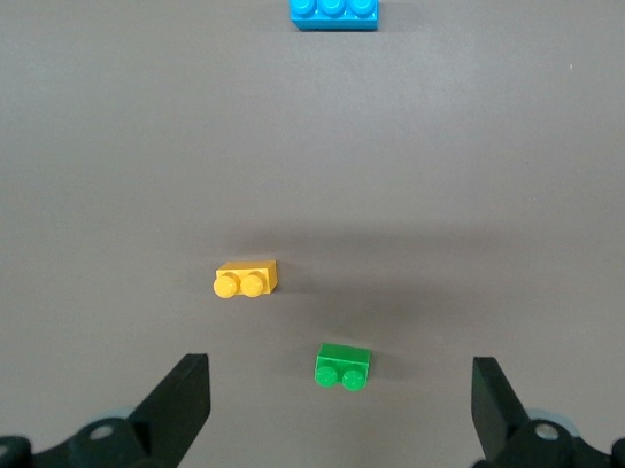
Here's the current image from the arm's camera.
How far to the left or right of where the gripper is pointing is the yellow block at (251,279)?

Left by 126 mm.

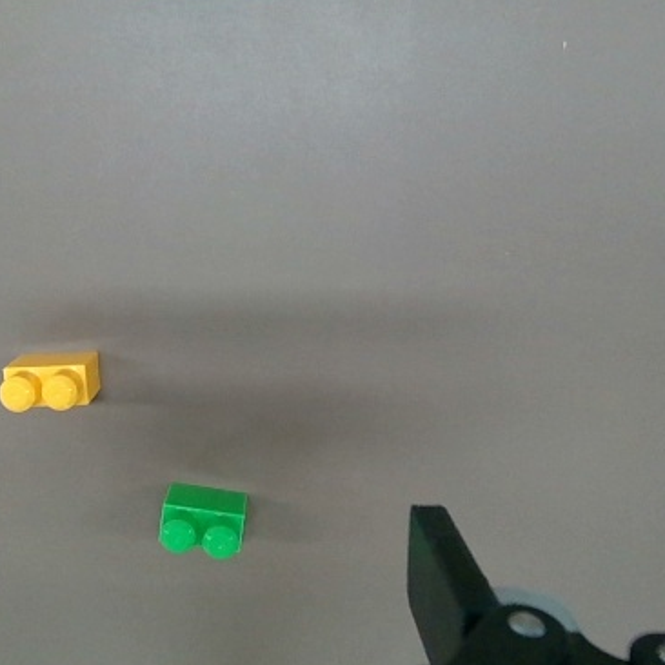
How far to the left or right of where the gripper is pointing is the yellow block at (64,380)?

Left by 122 mm.

